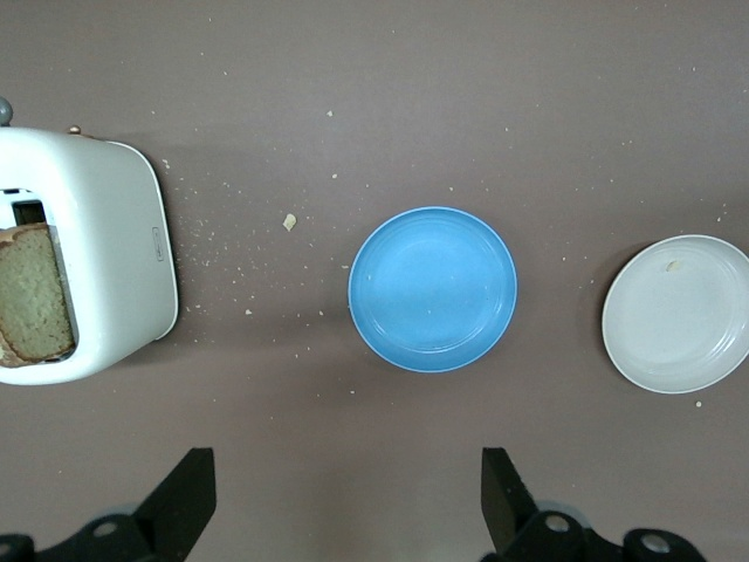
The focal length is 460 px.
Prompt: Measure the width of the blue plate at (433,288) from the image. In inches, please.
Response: 7.9 inches

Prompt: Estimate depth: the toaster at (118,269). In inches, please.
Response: 16.5 inches

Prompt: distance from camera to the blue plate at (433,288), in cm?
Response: 55.2 centimeters

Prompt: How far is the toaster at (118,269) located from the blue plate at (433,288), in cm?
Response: 33.7 centimeters

